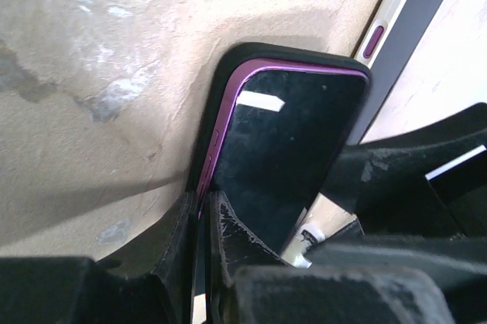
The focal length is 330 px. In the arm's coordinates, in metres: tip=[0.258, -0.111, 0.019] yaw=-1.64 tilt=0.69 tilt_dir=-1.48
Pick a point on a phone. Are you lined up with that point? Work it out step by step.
Phone: pixel (292, 101)
Spot straight below the gripper: (185, 179)
Error right in the picture ≈ 0.041 m
Error up in the picture ≈ 0.039 m
Picture right, in the arm's axes = (cos(yaw), sin(yaw)) = (cos(-1.64), sin(-1.64)) = (-0.069, -0.998)
Picture up, in the arm's axes = (-sin(yaw), cos(yaw)) = (0.998, -0.069)
Move = error right × picture right + error up × picture up = 0.041 × (-0.069, -0.998) + 0.039 × (0.998, -0.069) = (0.036, -0.044) m
New position = tip + move = (0.258, -0.111) + (0.036, -0.044) = (0.294, -0.155) m
Length of the move = √(0.036² + (-0.044)²) = 0.057 m
Lined up (within 0.02 m)? 0.057 ≥ 0.02, so no
